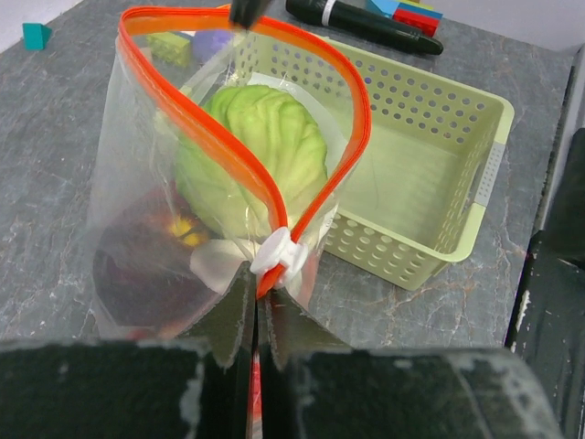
Seen from the camera, which is farther off, the point at (520, 224) or the point at (584, 45)?
the point at (584, 45)
Seen from the camera, which is farther off, the point at (491, 158) or the point at (56, 140)?
the point at (56, 140)
Seen from the camera, which is farther off, the point at (469, 266) or the point at (33, 300)?
the point at (469, 266)
distance from camera to the point at (15, 167) (cm)?
about 41.5 cm
What is the direct line distance between the point at (33, 300) and the point at (469, 266) (cm)?
about 41.0 cm
How far do you reckon the point at (520, 224) is from the point at (15, 167) (cm)?
about 54.9 cm
